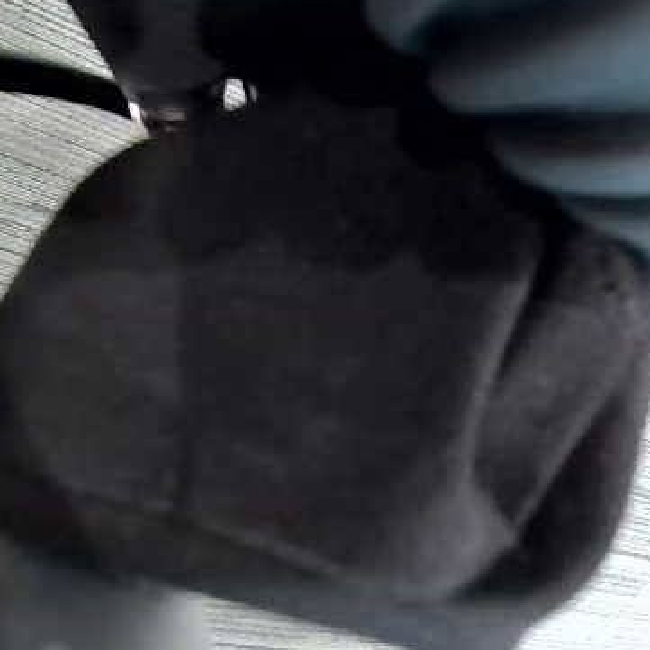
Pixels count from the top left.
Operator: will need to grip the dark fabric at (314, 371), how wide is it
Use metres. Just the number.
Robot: 0.101
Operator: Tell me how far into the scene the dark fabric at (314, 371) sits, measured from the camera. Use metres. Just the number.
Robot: 0.081
